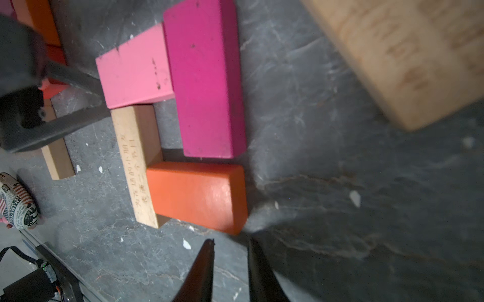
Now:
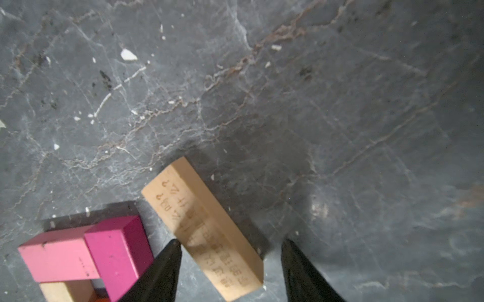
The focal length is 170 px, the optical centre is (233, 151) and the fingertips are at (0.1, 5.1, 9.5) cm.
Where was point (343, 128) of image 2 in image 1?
out of view
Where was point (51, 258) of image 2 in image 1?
[124, 67]
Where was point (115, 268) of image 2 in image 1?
[195, 69]
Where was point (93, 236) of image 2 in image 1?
[175, 10]
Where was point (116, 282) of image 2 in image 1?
[192, 95]
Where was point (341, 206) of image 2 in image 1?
out of view
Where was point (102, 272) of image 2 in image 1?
[177, 80]
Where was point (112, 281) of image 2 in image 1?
[187, 95]
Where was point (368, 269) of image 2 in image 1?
out of view
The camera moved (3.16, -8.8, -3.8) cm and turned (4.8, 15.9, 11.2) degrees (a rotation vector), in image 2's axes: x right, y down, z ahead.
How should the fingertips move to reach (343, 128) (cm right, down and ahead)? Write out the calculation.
Same point in image 1: out of view, so can't triangulate
Estimated depth ≈ 7.8 cm
Right of the camera = (x - centre x) · depth / focal length = (343 - 233) · 7.8 / 170 = 5.0 cm
Down from the camera = (y - centre y) · depth / focal length = (128 - 151) · 7.8 / 170 = -1.1 cm
From the fingertips = (right, down, depth) - fingertips = (5.0, -1.1, 7.8) - (0.1, 5.1, 9.5) = (4.9, -6.2, -1.7) cm
Between the fingers? no
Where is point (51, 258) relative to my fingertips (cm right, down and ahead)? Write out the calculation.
Same point in image 1: (124, 67)
Lens distortion: small
With the camera's turn undone = (124, 67) rotated by (-4.8, -15.9, -11.2) degrees = (29, 96)
Disparity in y = 96 - 258 = -162 px
Pixels from centre = 96 - 151 = -55 px
Depth = (focal length · move down - pixels from centre · move ahead) / disparity = (170 · (-8.8) - (-55) · (-3.8)) / (-162) = (-1496 - 209) / (-162) = -1705 / (-162) = 10.5 cm
Right of the camera ≈ -11.3 cm
Down from the camera ≈ 6.2 cm
From the fingertips = (right, down, depth) - fingertips = (-11.3, 6.2, 10.5) - (0.1, 5.1, 9.5) = (-11.4, 1.1, 1.0) cm
Between the fingers? no
